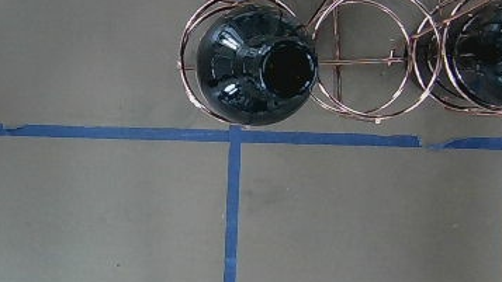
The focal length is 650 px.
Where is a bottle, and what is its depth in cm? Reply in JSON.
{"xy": [258, 65], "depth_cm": 28.3}
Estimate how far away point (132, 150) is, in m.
0.53
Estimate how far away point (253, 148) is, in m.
0.54
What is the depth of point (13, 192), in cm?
53.1
